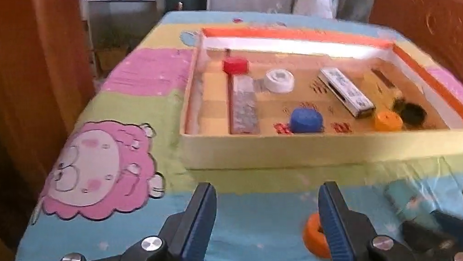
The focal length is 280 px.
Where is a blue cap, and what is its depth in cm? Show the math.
Location: (303, 120)
Endpoints: (290, 120), (322, 120)
Span in the image = 322 - 290 = 32 px
Physical span ≈ 2.9 cm
Depth = focal length · physical span / span in the image = 280 · 2.9 / 32 = 25.4 cm
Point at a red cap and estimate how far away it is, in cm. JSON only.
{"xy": [235, 66], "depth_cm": 30.9}
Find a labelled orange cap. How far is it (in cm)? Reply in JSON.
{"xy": [387, 120], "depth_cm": 26.0}
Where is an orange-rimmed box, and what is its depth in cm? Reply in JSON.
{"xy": [298, 47], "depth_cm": 39.4}
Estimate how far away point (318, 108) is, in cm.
28.1
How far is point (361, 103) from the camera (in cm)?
27.7
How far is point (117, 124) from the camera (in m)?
0.225
